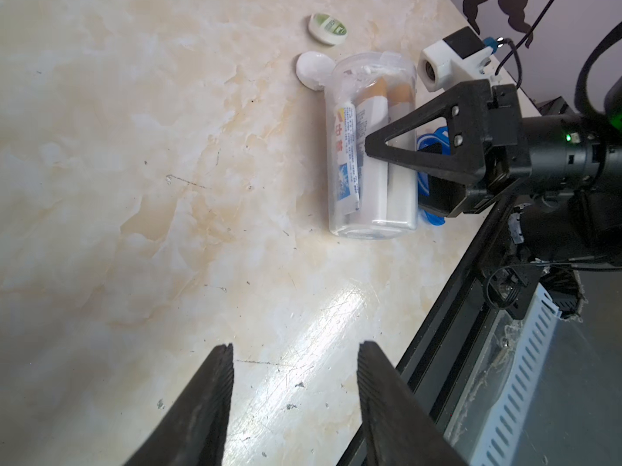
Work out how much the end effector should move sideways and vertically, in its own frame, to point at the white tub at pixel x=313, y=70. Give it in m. 0.023 m right, then 0.060 m up
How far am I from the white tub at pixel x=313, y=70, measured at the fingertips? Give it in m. 0.281 m
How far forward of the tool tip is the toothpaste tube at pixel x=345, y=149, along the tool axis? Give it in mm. 166 mm
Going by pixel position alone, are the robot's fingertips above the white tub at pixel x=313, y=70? no
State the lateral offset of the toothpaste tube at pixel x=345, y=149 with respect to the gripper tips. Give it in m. 0.043 m right
